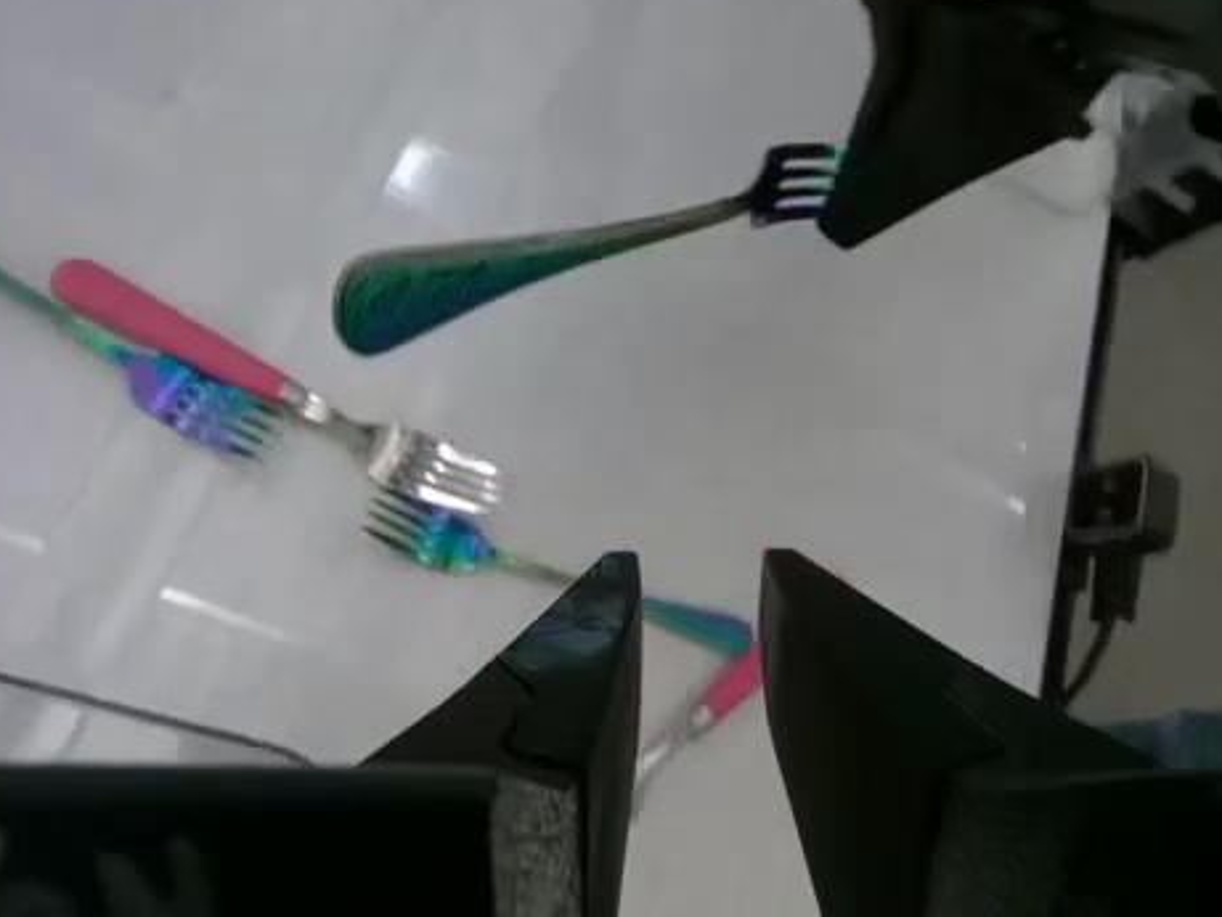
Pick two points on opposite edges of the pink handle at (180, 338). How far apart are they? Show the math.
Actual span ≈ 9.3 cm
Edge pixels: (56, 270), (279, 394)
Span in pixels = √((279 - 56)² + (394 - 270)²) = 255 px
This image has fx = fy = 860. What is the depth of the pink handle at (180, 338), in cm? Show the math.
Distance from the camera = focal length · actual span / span in pixels = 860 · 9.3 / 255 = 31.4 cm
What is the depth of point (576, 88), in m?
0.431
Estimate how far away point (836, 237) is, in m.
0.286
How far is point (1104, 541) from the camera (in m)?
0.439
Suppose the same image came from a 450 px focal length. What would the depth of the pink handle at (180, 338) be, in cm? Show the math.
Distance from the camera = focal length · actual span / span in pixels = 450 · 9.3 / 255 = 16.4 cm
